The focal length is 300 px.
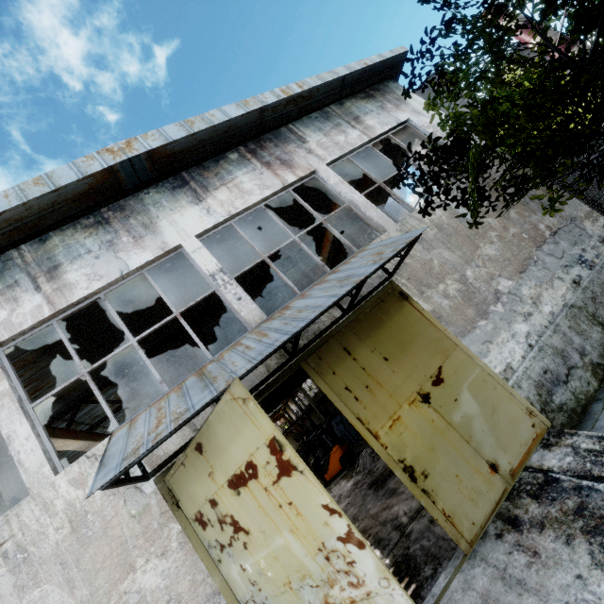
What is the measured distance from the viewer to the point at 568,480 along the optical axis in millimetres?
4520

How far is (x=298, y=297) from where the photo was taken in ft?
19.8

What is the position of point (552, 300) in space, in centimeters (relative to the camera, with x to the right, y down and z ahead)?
(575, -3, 693)

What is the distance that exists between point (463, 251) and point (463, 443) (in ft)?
14.3

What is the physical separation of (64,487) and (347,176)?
10.5 metres

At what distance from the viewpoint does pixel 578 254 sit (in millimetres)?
7672

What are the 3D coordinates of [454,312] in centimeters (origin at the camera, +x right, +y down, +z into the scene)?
(330, 23, 653)

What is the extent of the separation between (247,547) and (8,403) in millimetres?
4526

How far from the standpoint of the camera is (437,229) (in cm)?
759

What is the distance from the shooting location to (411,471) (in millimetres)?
5027

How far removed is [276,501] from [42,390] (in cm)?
1085

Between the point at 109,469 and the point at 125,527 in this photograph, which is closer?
the point at 109,469

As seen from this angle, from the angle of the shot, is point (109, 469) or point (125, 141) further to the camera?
point (125, 141)

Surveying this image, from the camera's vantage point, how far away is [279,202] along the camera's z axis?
11.7m

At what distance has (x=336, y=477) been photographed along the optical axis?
15.7 metres

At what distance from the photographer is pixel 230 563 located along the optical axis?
4.02m

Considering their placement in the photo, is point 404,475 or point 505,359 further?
point 505,359

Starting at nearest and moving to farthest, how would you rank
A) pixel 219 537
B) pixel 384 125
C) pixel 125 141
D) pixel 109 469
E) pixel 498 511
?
pixel 109 469, pixel 219 537, pixel 498 511, pixel 125 141, pixel 384 125

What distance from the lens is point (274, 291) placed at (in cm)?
1778

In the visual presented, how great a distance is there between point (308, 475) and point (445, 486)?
3.41m

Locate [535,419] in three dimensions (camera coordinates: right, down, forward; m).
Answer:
(4.34, 2.19, 5.62)

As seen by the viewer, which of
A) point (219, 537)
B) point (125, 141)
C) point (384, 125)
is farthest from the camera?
point (384, 125)

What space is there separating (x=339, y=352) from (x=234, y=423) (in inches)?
115
